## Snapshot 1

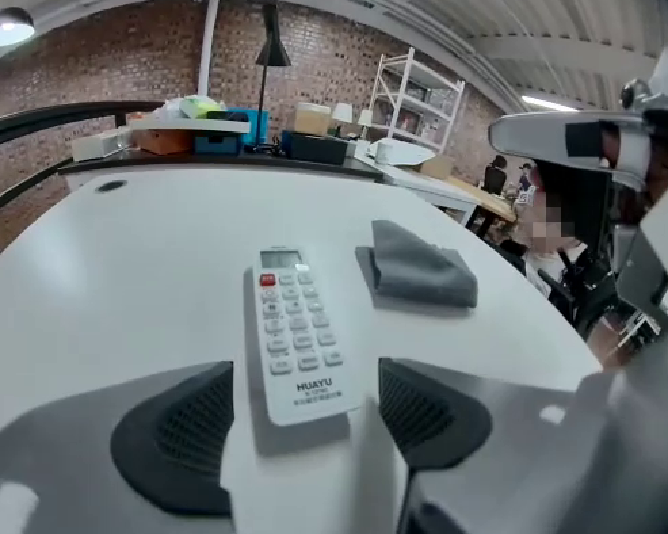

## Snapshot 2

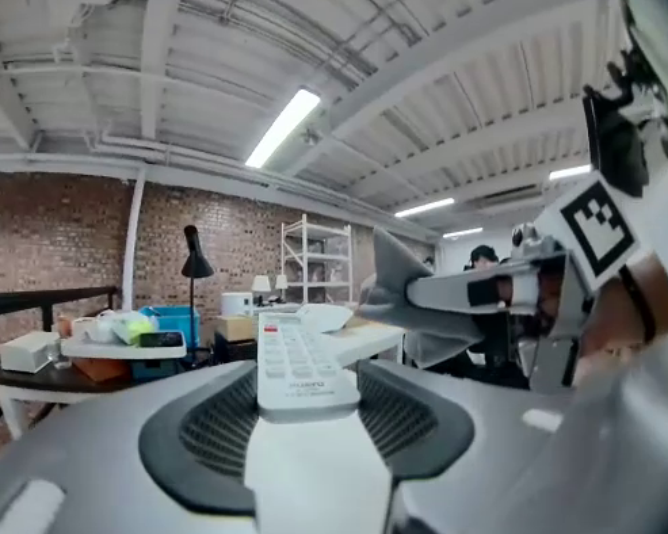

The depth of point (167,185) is 201.4 cm.
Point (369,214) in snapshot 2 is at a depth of 434.2 cm.
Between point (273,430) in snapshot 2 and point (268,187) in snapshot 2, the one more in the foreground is point (273,430) in snapshot 2.
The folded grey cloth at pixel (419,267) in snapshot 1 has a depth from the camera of 19.3 cm.
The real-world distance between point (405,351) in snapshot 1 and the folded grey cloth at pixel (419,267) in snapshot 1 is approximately 8.4 cm.
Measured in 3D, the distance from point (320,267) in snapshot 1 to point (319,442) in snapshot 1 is 13.9 cm.
